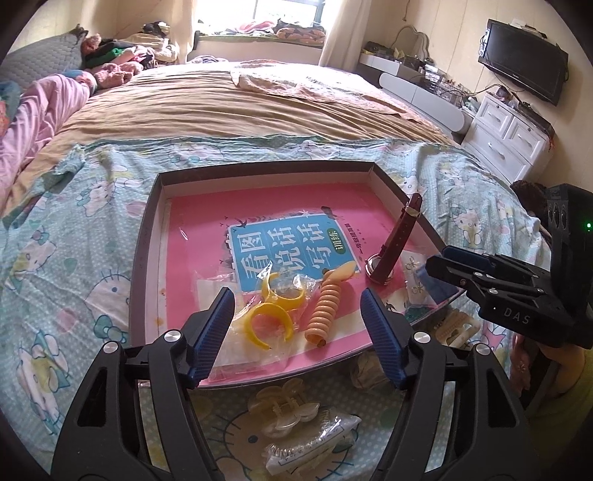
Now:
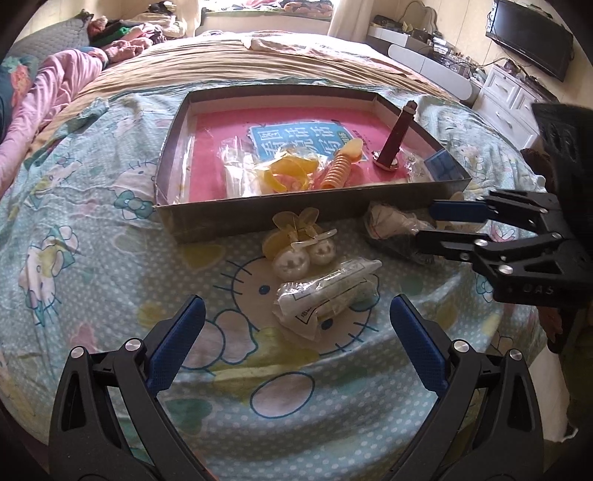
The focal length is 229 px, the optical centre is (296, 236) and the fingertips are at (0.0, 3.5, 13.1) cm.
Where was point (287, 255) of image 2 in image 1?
[272, 425]
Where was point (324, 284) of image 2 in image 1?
[305, 451]
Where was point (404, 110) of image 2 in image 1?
[406, 211]
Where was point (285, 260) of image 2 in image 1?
[271, 427]
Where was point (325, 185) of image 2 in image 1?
[311, 335]
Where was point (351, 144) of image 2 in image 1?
[343, 266]
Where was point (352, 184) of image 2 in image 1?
[341, 319]
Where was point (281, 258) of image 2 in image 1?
[267, 426]
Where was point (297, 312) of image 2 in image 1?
[282, 471]
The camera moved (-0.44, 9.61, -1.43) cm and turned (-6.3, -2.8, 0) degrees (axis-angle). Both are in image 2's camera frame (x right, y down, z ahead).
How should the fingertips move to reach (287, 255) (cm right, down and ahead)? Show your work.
Same point in image 1: (272, 425)
Lens distortion: too large to triangulate
Depth by eye ≈ 13.4 cm
Right of the camera = (x - centre x) × depth / focal length = (287 - 296) × 13.4 / 229 = -0.5 cm
Down from the camera = (y - centre y) × depth / focal length = (255 - 236) × 13.4 / 229 = 1.1 cm
Offset = (right, down, depth) - fingertips = (-0.5, 1.1, 13.4) - (0.0, 3.5, 13.1) = (-0.5, -2.4, 0.3) cm
Between the fingers? no
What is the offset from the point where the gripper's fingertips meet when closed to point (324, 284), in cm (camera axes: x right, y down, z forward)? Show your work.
Same point in image 1: (305, 451)
Lens distortion: too large to triangulate
Depth by eye ≈ 12.1 cm
Right of the camera = (x - centre x) × depth / focal length = (324 - 296) × 12.1 / 229 = 1.5 cm
Down from the camera = (y - centre y) × depth / focal length = (284 - 236) × 12.1 / 229 = 2.5 cm
Offset = (right, down, depth) - fingertips = (1.5, 2.5, 12.1) - (0.0, 3.5, 13.1) = (1.5, -1.0, -1.0) cm
Between the fingers? maybe
